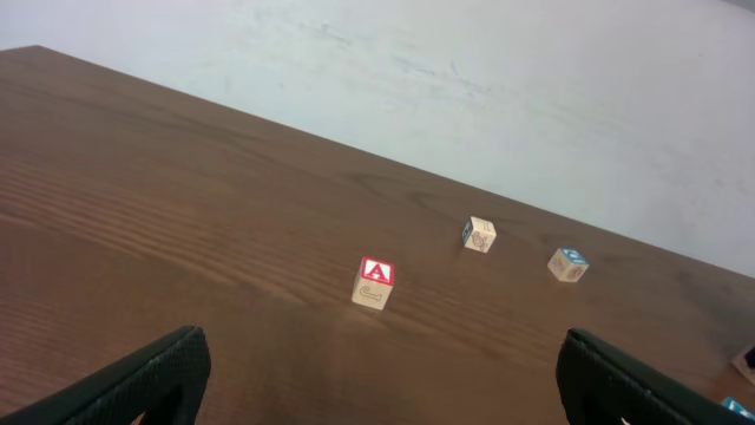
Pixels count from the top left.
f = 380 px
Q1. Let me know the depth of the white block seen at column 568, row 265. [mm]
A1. 464 mm

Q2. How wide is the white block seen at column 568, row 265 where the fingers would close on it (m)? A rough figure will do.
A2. 0.04 m

